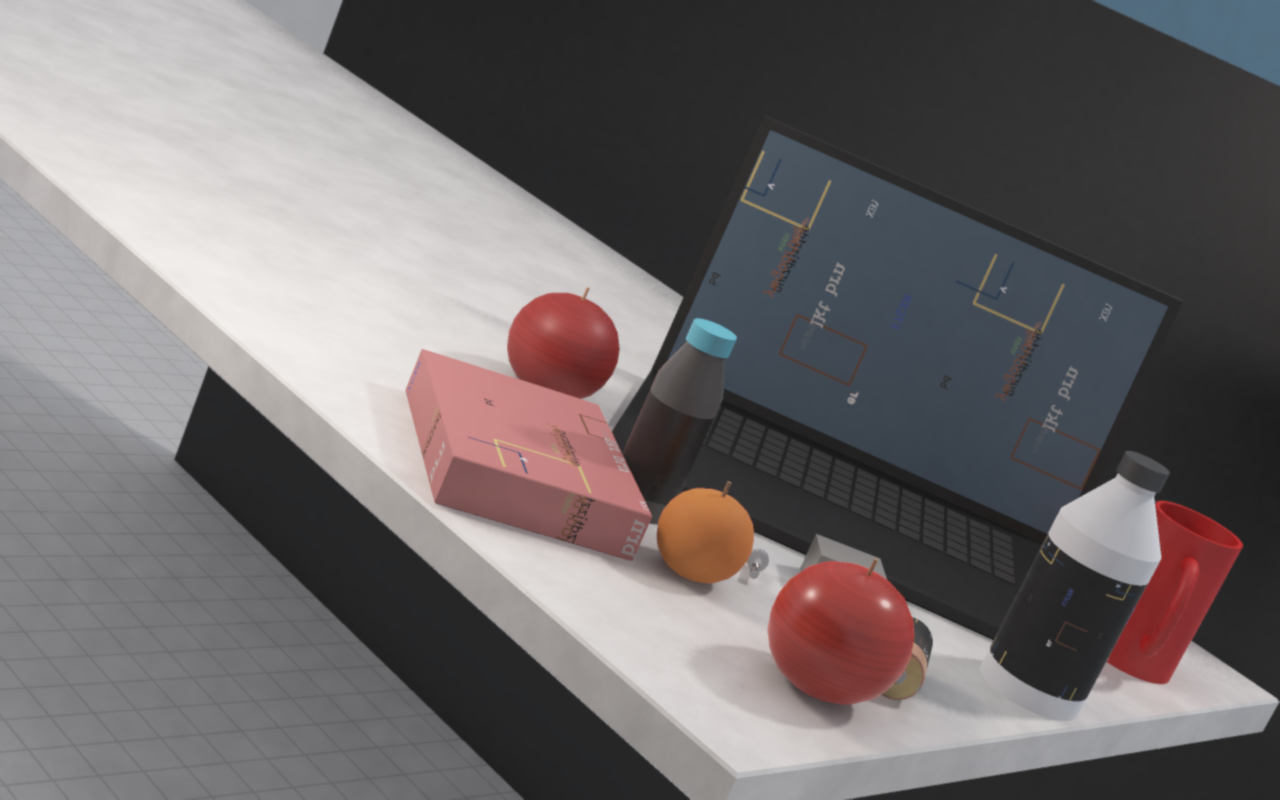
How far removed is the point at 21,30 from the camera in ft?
6.10

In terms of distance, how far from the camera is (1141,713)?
1.38 metres

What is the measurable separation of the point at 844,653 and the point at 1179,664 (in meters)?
0.47

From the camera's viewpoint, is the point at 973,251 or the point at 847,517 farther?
the point at 973,251

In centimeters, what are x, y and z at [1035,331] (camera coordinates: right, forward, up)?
(31.0, 160.3, 5.4)

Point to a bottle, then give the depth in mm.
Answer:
(678, 415), 1309 mm

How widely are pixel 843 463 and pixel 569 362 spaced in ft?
0.86

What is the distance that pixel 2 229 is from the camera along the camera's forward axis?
331.9 cm

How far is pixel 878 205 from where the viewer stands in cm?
160.5

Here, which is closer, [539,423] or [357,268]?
[539,423]

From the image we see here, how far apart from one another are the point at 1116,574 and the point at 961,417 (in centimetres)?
35.7

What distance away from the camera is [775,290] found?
63.58 inches

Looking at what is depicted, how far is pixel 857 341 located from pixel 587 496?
17.33 inches

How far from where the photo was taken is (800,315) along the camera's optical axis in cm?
161.5

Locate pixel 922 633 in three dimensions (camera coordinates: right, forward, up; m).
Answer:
(0.173, 1.252, -0.143)

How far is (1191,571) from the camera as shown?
4.569 feet

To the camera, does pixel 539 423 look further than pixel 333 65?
No

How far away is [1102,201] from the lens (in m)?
1.85
